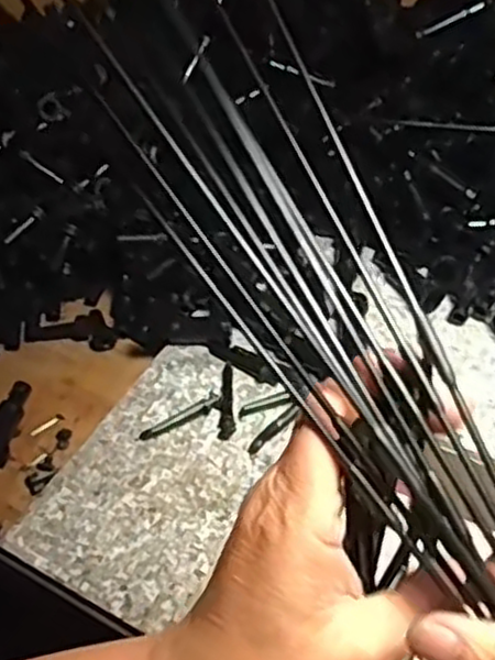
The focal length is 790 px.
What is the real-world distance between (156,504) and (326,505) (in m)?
0.265

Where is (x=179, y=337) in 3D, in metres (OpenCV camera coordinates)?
(-0.049, 0.007, 0.571)

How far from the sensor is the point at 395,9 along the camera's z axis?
2.430 feet

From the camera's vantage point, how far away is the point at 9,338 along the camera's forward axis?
2.025 ft

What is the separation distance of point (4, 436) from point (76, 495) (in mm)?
87

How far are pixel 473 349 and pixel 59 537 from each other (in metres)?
0.317

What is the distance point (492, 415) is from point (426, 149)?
238 mm

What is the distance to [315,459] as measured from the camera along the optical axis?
0.244 m

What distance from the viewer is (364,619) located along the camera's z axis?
24.3 cm

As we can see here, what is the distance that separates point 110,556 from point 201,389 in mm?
138

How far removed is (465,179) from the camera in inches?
25.21

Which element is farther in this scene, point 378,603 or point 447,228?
point 447,228

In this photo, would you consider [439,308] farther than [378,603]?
Yes

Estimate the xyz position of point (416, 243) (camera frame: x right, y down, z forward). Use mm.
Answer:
(134, -67, 639)

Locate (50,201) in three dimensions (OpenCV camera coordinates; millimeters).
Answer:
(-153, -97, 616)

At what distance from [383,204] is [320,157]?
0.072 metres

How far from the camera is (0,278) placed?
2.004 ft

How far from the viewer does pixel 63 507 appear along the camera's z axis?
1.586 feet

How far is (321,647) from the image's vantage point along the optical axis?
23.5cm

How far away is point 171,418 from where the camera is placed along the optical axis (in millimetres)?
532
